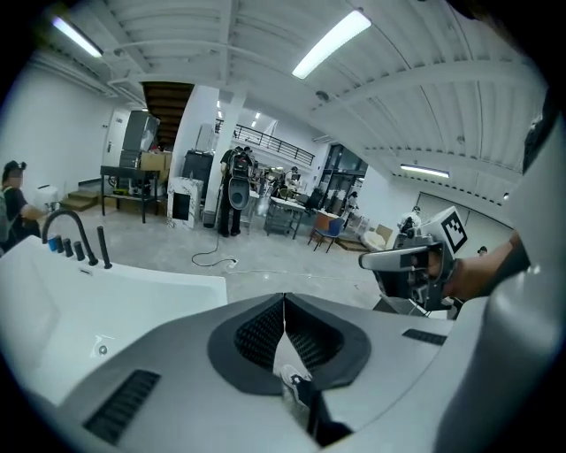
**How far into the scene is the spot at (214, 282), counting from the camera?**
around 55.1 cm

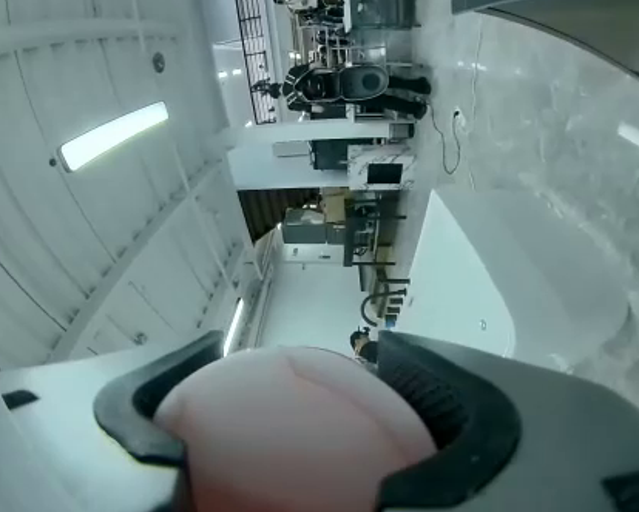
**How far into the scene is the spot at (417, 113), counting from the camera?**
around 206.6 cm

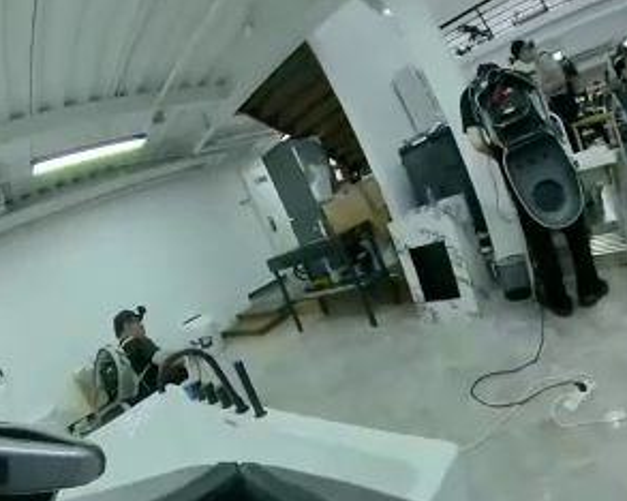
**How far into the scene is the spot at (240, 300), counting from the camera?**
around 442.2 cm

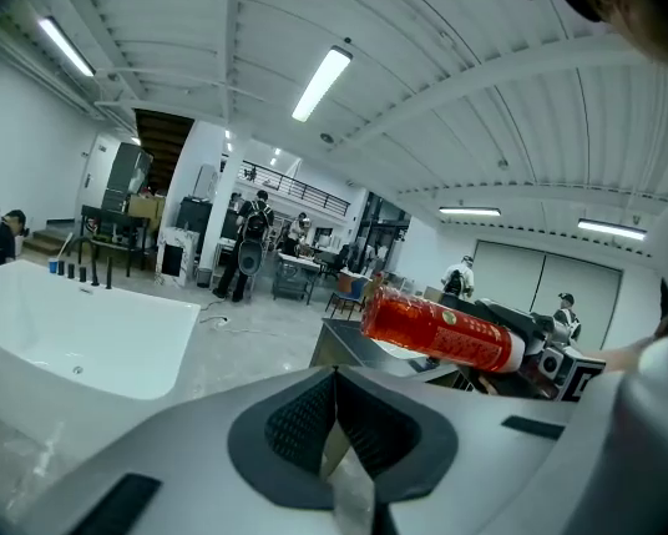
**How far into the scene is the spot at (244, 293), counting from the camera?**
around 289.1 cm

